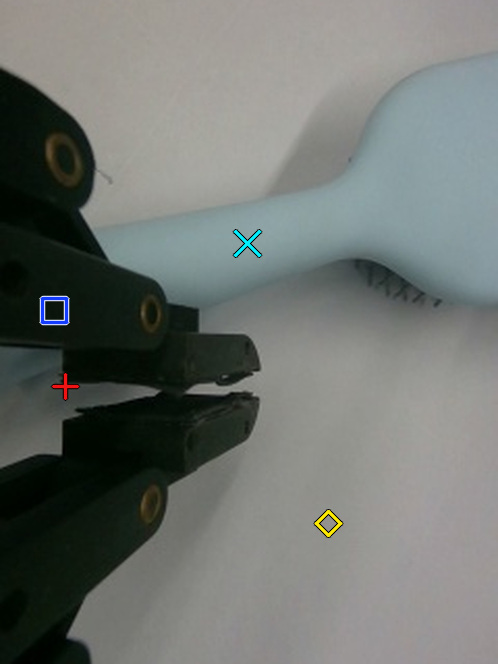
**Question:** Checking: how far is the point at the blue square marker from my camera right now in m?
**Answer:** About 0.051 m

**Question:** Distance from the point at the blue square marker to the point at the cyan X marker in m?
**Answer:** About 0.068 m

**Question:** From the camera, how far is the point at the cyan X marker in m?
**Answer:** About 0.113 m

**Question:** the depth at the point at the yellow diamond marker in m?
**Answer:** About 0.135 m

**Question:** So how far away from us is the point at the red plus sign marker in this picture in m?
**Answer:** About 0.119 m

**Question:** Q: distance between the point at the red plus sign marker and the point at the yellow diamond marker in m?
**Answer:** About 0.087 m

